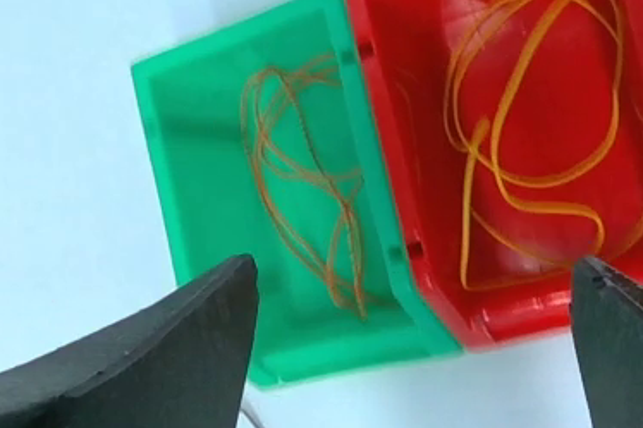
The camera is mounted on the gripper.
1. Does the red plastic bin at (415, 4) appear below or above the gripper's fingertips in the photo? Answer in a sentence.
The red plastic bin at (415, 4) appears above the gripper's fingertips in the photo.
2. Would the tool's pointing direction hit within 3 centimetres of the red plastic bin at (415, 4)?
no
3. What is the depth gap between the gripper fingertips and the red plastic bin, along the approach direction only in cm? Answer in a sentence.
Looking down the gripper's axis, the fingertips are behind the red plastic bin by 18.6 centimetres.
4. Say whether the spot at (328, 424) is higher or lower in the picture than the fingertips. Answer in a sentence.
In the picture, the spot at (328, 424) appears lower than the fingertips.
